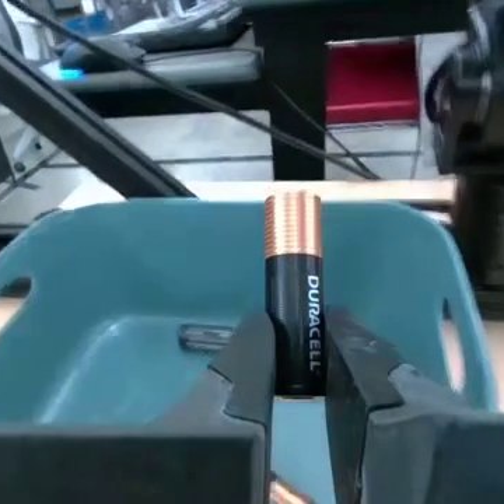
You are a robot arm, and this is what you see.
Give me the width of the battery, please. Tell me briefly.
Close to 1.3 cm.
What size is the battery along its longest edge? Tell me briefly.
4.9 cm, roughly.
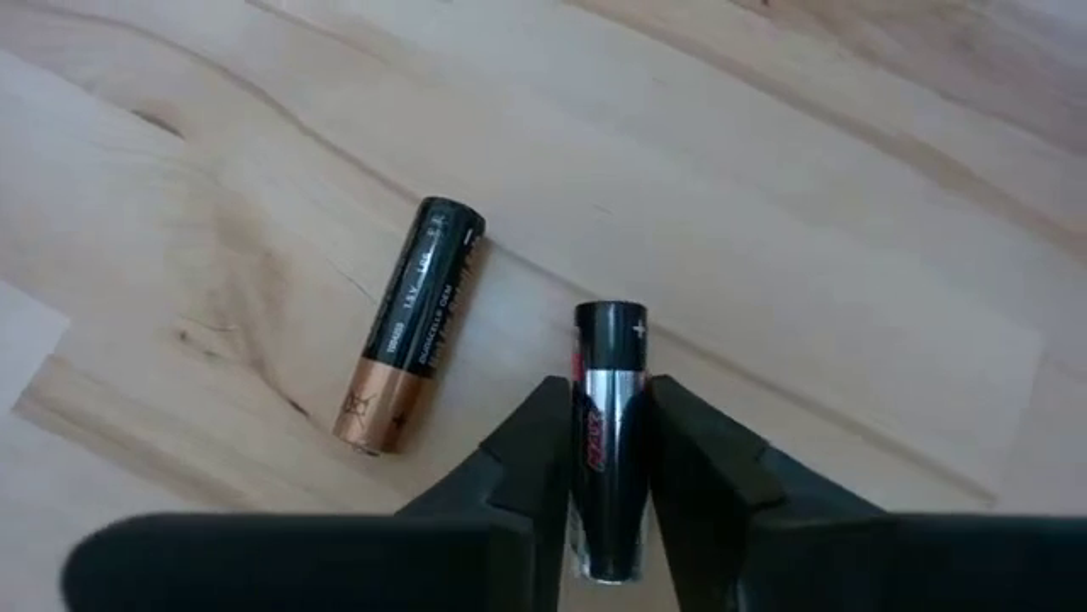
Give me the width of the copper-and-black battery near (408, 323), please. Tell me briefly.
Close to 1.3 cm.
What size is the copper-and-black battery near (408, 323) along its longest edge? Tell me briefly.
4.9 cm, roughly.
